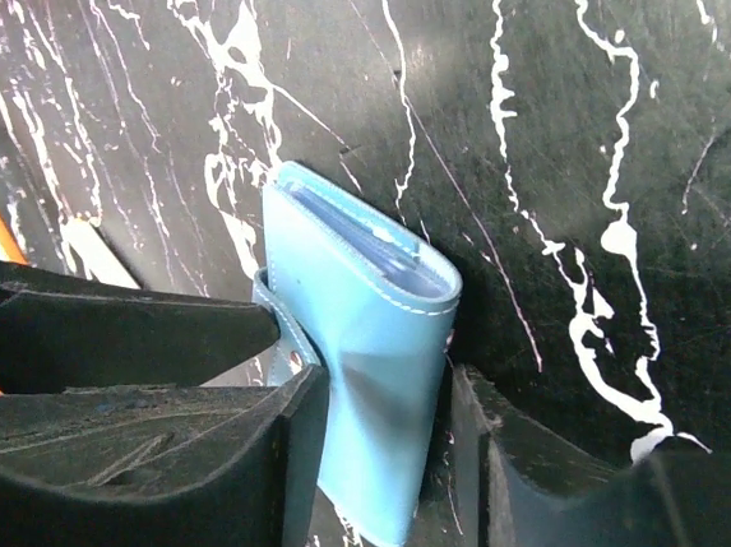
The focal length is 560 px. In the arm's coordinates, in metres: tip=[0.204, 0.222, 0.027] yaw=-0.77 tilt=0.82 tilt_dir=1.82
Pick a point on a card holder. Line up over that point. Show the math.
Card holder: pixel (364, 286)
Going straight down, the gripper lands at: (386, 377)
Error right in the image ≈ -0.001 m
Error up in the image ≈ 0.028 m
Image right, in the arm's axes = (cos(yaw), sin(yaw)) = (cos(-0.77), sin(-0.77)) = (0.718, -0.696)
Image up, in the arm's axes = (-sin(yaw), cos(yaw)) = (0.696, 0.718)
Move = error right · image right + error up · image up = -0.001 · (0.718, -0.696) + 0.028 · (0.696, 0.718) = (0.019, 0.021) m
Goal = tip + move = (0.204, 0.222) + (0.019, 0.021) = (0.223, 0.243) m
Length of the move = √(0.019² + 0.021²) = 0.028 m
Lined up before moving (within 0.02 m)? 0.028 ≥ 0.02, so no
